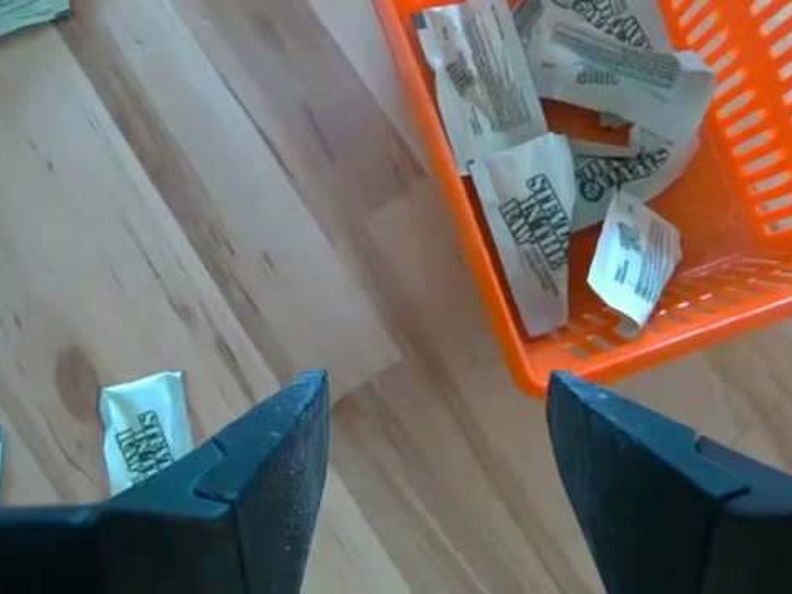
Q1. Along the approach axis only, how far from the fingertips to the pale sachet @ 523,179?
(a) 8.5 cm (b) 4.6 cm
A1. (a) 8.5 cm

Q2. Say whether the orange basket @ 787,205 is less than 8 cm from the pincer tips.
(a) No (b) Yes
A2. (a) No

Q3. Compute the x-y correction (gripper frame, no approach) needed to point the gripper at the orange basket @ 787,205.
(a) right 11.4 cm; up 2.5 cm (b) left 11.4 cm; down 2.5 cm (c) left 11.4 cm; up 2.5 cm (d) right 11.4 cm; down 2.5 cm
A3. (a) right 11.4 cm; up 2.5 cm

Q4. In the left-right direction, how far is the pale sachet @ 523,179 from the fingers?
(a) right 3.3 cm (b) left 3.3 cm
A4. (a) right 3.3 cm

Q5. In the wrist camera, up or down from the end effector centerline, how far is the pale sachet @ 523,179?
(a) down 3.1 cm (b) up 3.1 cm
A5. (b) up 3.1 cm

